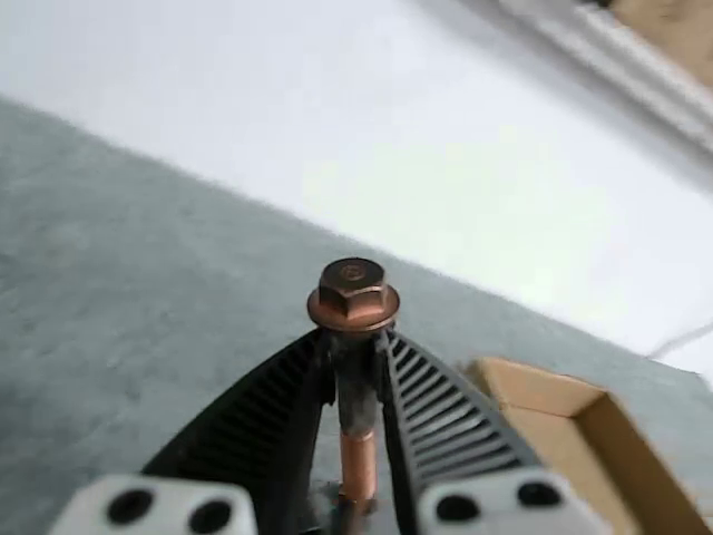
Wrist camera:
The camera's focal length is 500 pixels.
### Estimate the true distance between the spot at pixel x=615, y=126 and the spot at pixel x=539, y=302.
212 millimetres.

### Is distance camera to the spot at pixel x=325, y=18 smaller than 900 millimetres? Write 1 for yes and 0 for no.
1

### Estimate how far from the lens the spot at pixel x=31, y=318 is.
252 millimetres.

